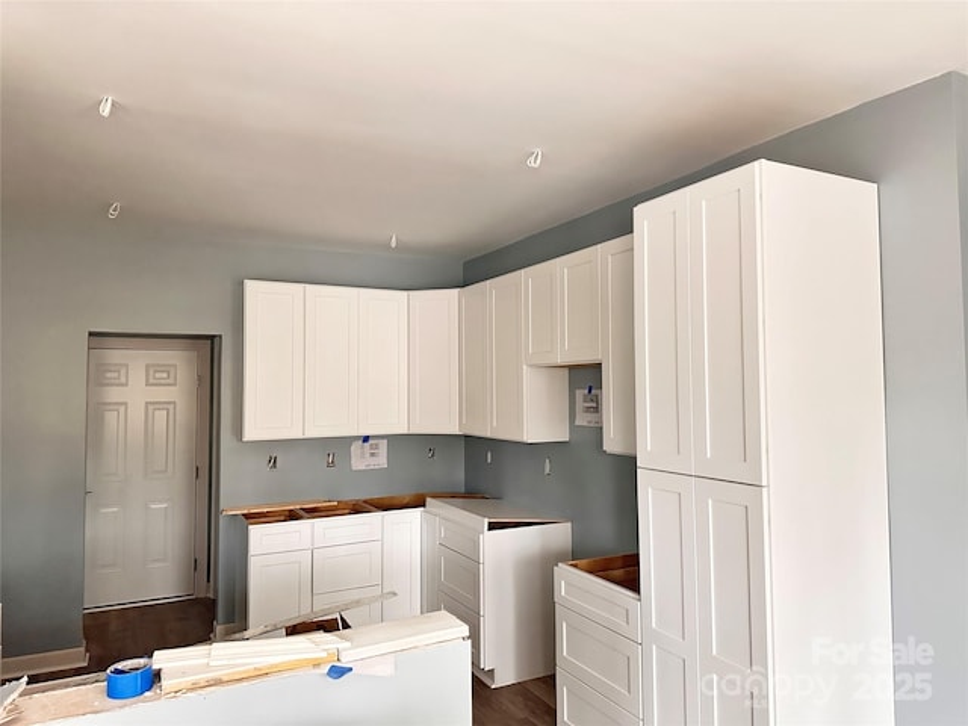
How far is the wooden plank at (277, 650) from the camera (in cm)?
153.5
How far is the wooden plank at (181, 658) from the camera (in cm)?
150.4
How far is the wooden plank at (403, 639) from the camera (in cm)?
169.1
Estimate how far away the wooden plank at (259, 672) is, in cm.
146.3
